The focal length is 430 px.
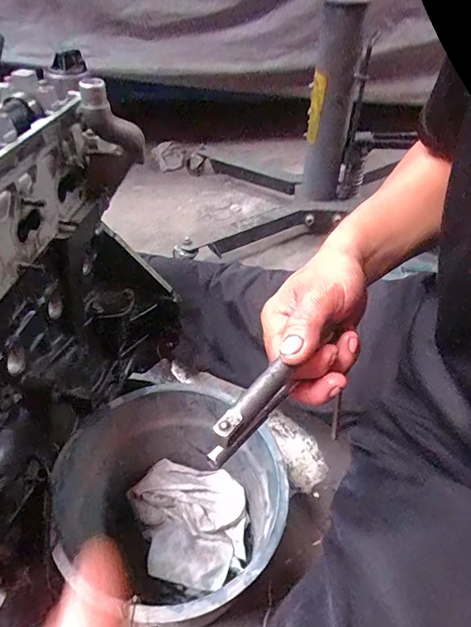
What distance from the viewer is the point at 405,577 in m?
0.269

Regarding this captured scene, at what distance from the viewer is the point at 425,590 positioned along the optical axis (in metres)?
0.261

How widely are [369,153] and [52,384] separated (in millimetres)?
1068

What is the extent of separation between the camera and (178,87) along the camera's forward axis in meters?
1.580

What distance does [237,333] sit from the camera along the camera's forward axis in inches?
29.98

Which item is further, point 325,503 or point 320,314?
point 325,503

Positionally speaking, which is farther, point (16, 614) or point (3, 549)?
point (16, 614)

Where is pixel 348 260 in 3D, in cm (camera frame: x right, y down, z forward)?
(8.5, -4.0, 32.7)

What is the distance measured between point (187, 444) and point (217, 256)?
1.961 ft

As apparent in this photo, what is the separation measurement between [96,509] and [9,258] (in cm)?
36.0

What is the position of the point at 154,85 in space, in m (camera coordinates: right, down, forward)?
(-0.277, -0.776, 1.450)

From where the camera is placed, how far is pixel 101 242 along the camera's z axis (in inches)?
24.78

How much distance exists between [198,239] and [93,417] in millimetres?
638

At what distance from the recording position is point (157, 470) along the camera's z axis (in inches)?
25.30

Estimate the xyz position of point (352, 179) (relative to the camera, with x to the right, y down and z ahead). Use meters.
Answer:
(0.346, -0.398, 1.270)

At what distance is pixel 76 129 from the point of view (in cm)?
52.8

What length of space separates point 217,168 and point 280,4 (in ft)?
2.069

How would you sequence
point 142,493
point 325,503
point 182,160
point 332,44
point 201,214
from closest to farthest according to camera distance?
point 142,493 < point 325,503 < point 332,44 < point 201,214 < point 182,160

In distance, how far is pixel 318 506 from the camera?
715 mm

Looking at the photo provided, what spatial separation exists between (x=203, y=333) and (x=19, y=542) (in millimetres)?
418

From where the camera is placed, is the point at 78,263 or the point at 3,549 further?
the point at 78,263

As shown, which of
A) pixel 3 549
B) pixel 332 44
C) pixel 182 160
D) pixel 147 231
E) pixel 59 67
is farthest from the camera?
pixel 182 160

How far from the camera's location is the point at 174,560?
58.5 centimetres
